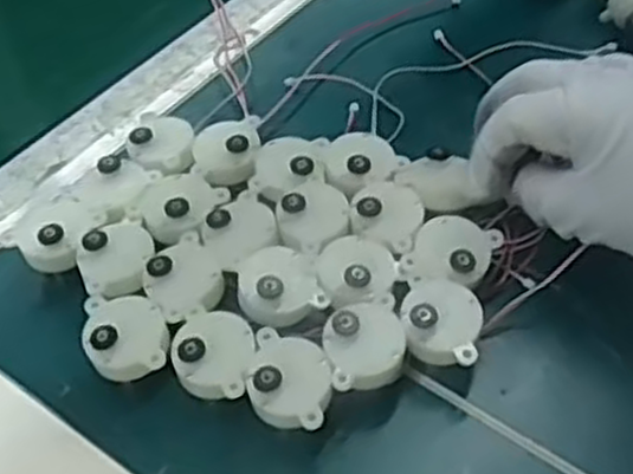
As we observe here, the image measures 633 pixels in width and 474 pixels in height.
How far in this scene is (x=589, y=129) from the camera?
0.352m

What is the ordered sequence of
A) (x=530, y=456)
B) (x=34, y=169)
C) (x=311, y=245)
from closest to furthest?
(x=530, y=456), (x=311, y=245), (x=34, y=169)

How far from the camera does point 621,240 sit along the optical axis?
1.190ft

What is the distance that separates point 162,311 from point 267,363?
0.050 metres

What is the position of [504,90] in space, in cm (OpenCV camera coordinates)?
(8.1, -6.3, 38.9)

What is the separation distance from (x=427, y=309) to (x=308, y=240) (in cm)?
6.2

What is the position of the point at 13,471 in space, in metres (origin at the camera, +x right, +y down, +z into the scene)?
(-0.114, 0.087, 0.359)

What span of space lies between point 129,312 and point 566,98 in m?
0.193

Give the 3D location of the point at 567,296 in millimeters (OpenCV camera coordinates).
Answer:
(110, 25, 402)

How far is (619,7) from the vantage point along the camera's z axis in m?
0.493

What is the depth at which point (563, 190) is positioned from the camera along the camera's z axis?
0.369 m

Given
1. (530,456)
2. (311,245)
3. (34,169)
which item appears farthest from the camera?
(34,169)

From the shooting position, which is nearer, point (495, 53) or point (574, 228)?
point (574, 228)

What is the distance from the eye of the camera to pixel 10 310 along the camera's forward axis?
1.350 feet

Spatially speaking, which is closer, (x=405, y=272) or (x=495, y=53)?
(x=405, y=272)

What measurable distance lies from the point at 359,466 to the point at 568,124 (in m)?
0.155

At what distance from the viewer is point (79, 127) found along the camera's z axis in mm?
479

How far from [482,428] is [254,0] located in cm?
29.8

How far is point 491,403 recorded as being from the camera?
370mm

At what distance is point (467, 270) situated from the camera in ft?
1.233

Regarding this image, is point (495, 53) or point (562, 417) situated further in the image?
point (495, 53)

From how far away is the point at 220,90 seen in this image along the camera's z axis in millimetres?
491

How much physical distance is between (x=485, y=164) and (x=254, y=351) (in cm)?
12.3
